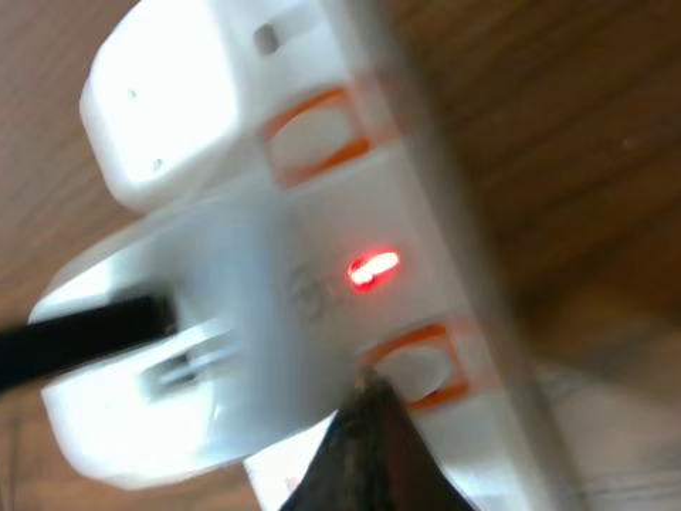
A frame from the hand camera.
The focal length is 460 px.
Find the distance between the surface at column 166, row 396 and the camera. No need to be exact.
about 0.10m
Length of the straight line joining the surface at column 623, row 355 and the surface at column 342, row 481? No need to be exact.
about 0.07m
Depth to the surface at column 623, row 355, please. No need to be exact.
about 0.10m
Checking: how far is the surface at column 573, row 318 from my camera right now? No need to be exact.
about 0.10m
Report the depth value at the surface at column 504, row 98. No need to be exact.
about 0.10m
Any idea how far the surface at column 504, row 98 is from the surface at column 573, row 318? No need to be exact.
about 0.05m
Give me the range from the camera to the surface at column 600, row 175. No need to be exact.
about 0.09m
